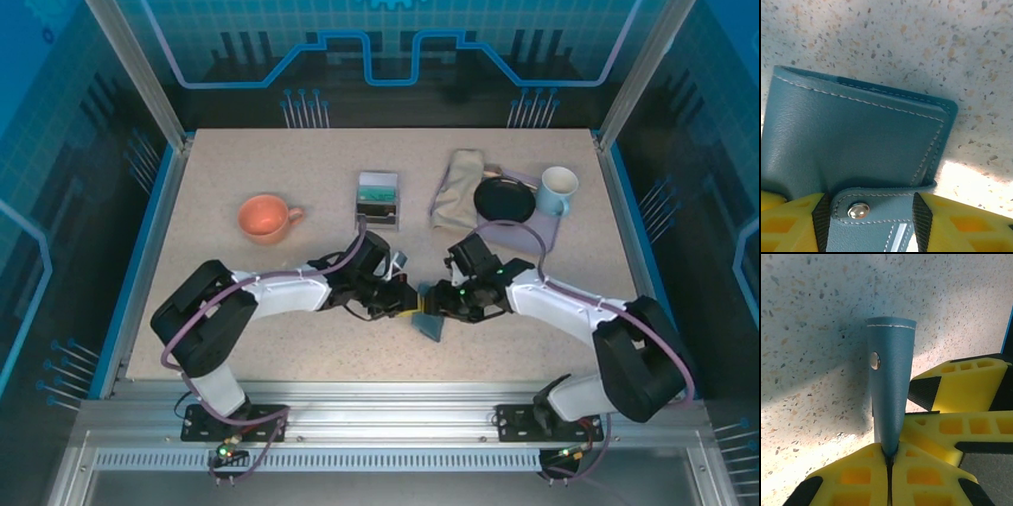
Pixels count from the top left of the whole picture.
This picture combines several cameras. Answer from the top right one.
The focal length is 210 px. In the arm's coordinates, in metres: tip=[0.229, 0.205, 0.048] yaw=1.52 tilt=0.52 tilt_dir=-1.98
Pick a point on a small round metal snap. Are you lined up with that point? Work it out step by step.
Small round metal snap: at (858, 211)
Spot straight below the gripper: (871, 203)
Error right in the picture ~ -0.004 m
Error up in the picture ~ -0.002 m
Picture right, in the arm's axes = (cos(yaw), sin(yaw)) = (cos(1.52), sin(1.52)) = (0.051, 0.999)
Picture up, in the arm's axes = (-sin(yaw), cos(yaw)) = (-0.999, 0.051)
Move = error right * picture right + error up * picture up = -0.004 * (0.051, 0.999) + (-0.002) * (-0.999, 0.051) = (0.002, -0.004) m
Goal = tip + move = (0.229, 0.205) + (0.002, -0.004) = (0.231, 0.201) m
Distance to move = sqrt(0.002**2 + (-0.004)**2) = 0.004 m
Lined up (within 0.02 m)? 0.004 < 0.02, so yes
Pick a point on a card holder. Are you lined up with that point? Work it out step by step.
Card holder: at (857, 133)
Spot straight below the gripper: (871, 203)
Error right in the picture ~ -0.004 m
Error up in the picture ~ 0.033 m
Picture right, in the arm's axes = (cos(yaw), sin(yaw)) = (cos(1.52), sin(1.52)) = (0.051, 0.999)
Picture up, in the arm's axes = (-sin(yaw), cos(yaw)) = (-0.999, 0.051)
Move = error right * picture right + error up * picture up = -0.004 * (0.051, 0.999) + 0.033 * (-0.999, 0.051) = (-0.033, -0.002) m
Goal = tip + move = (0.229, 0.205) + (-0.033, -0.002) = (0.196, 0.203) m
Distance to move = sqrt((-0.033)**2 + (-0.002)**2) = 0.033 m
Lined up (within 0.02 m)? 0.033 >= 0.02, so no
